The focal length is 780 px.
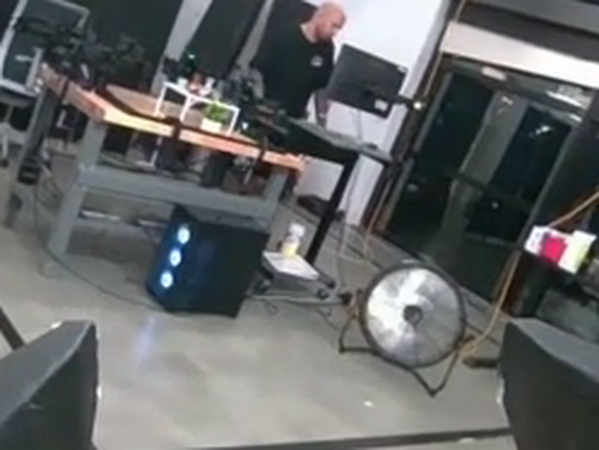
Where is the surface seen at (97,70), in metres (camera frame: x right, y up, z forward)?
(-0.997, 0.756, 3.754)

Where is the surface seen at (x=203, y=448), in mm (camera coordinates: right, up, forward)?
(-347, -796, 2748)

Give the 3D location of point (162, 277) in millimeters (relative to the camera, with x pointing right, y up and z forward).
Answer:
(-689, -263, 3838)

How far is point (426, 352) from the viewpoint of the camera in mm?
4288

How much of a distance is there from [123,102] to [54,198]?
756 mm

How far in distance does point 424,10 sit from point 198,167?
257.9 centimetres

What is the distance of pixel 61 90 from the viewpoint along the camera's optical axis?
3.739 metres

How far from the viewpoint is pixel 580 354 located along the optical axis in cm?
9.3

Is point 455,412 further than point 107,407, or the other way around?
point 455,412

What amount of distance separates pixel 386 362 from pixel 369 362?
14.2 cm

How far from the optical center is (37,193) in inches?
162.17

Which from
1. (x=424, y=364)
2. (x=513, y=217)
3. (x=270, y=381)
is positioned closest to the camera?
(x=270, y=381)

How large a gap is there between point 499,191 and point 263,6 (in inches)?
82.28

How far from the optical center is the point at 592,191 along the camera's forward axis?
5153 mm

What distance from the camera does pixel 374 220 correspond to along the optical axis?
5.939m

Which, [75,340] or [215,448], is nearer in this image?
[75,340]

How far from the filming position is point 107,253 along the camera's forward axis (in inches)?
165.06

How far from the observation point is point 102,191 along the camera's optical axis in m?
3.768

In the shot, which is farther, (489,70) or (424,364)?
(489,70)

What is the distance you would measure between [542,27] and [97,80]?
3208mm

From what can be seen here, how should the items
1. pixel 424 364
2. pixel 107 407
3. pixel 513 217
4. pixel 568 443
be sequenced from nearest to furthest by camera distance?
pixel 568 443, pixel 107 407, pixel 424 364, pixel 513 217

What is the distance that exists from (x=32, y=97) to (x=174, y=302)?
136.3 centimetres

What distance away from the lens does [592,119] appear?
17.072ft
